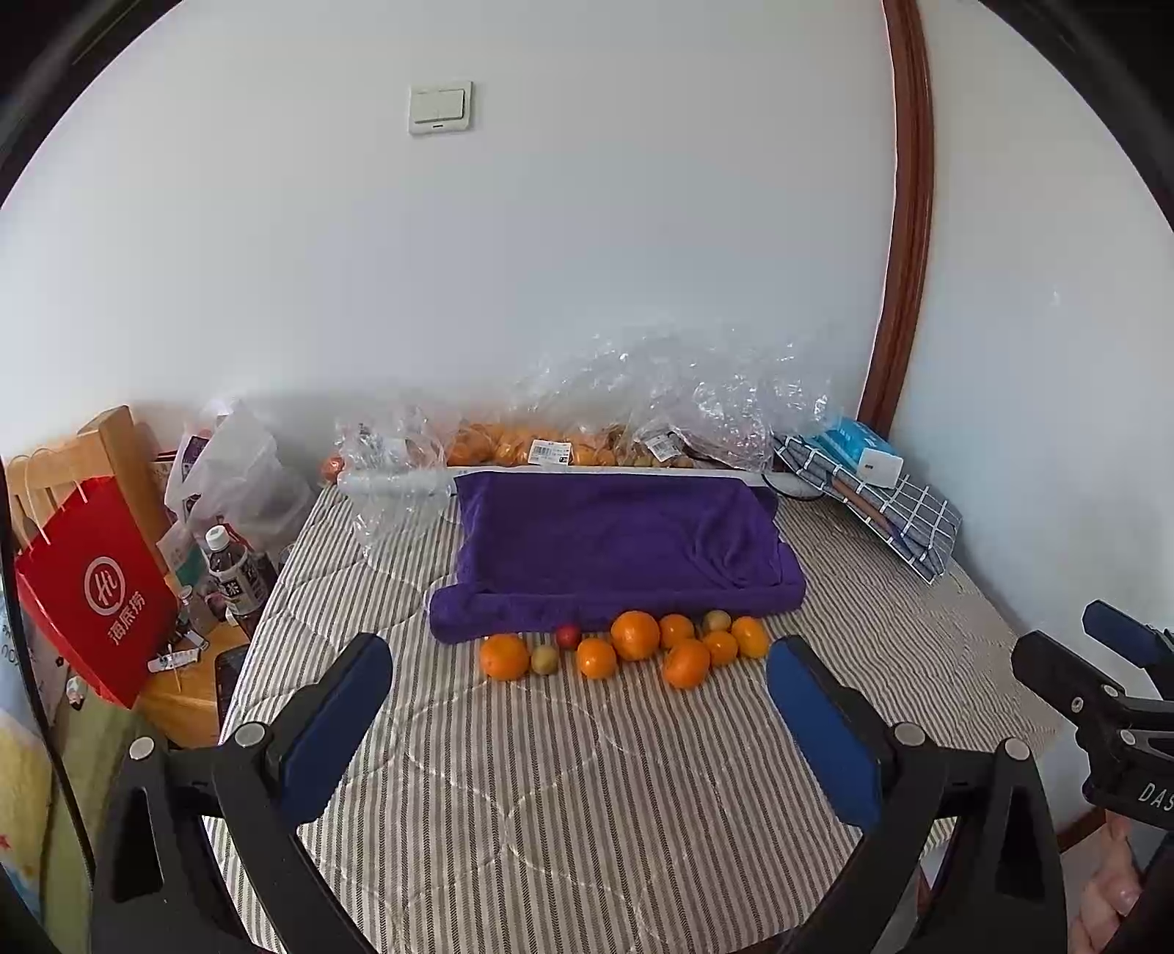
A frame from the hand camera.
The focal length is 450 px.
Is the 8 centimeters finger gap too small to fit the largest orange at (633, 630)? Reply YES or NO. NO
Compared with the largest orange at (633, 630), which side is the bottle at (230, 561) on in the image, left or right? left
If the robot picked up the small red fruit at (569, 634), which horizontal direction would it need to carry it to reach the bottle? left
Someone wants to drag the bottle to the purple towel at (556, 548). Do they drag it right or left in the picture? right
